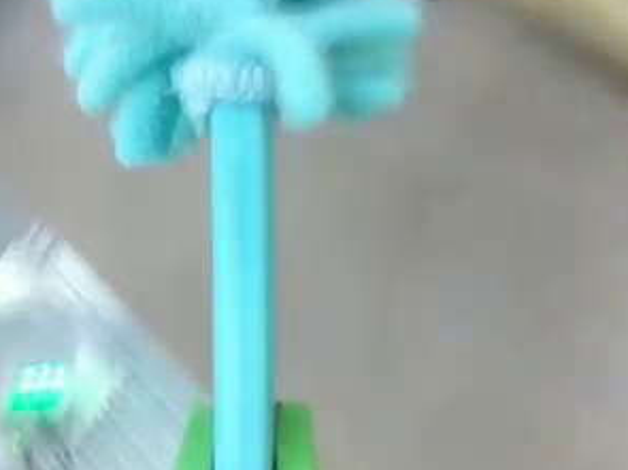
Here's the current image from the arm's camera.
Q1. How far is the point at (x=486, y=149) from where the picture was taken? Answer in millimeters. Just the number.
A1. 606

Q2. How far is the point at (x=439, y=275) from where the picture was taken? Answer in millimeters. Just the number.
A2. 609

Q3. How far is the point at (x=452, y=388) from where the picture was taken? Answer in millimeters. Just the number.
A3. 588

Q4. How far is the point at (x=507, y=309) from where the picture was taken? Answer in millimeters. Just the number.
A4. 580

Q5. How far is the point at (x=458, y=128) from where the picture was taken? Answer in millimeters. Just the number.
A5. 620

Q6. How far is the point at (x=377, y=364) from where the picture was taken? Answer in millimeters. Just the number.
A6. 618

